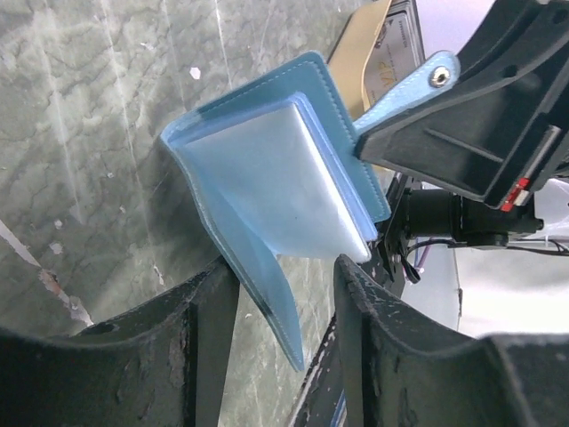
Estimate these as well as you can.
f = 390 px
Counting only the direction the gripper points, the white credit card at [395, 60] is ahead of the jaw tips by 0.277 m.
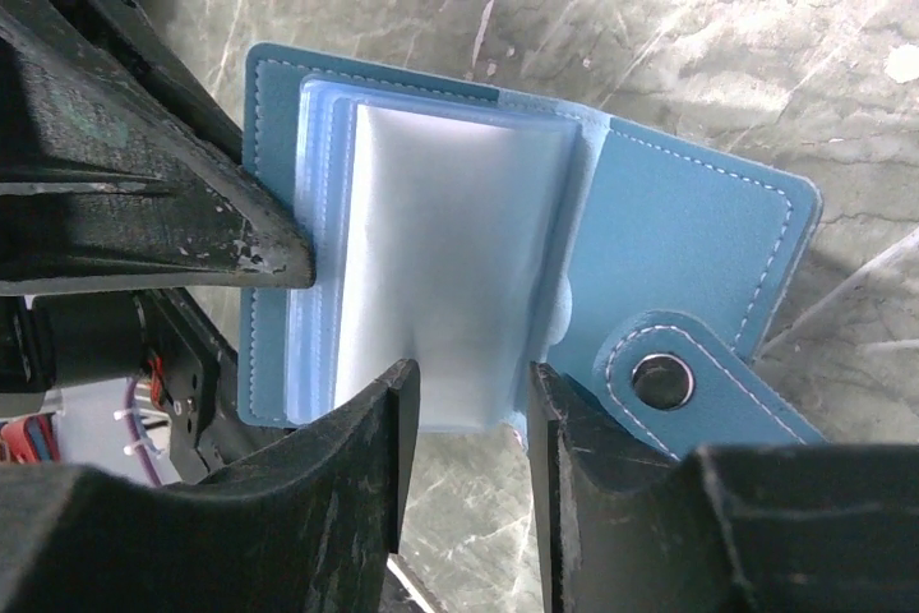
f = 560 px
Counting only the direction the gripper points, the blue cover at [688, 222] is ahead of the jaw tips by 0.006 m.
